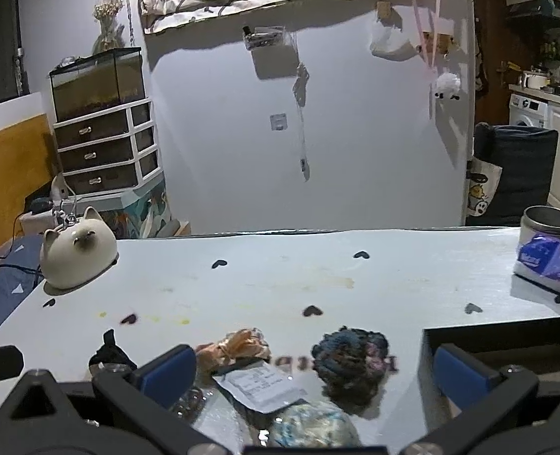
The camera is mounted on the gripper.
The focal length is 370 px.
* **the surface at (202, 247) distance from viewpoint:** 74.7 cm
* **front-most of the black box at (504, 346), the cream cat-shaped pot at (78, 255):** the black box
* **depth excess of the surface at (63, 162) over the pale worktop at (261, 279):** 57.7 cm
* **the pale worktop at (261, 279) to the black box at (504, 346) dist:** 39.3 cm
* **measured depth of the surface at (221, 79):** 122.5 cm
